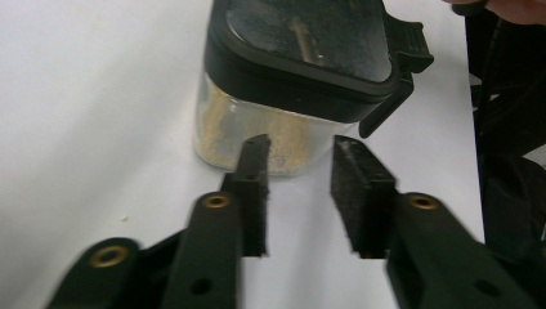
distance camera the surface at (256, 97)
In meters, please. Roughly 0.107 m from the viewpoint.
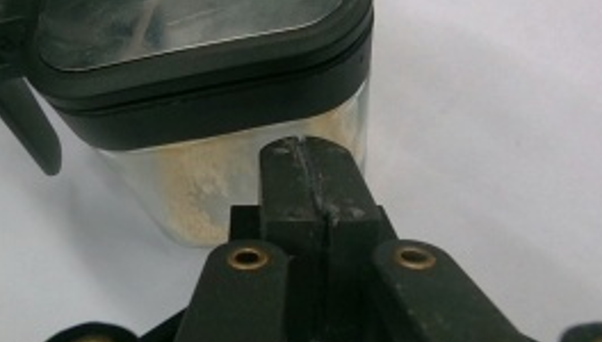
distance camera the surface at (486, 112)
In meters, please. Roughly 0.184 m from the viewpoint.
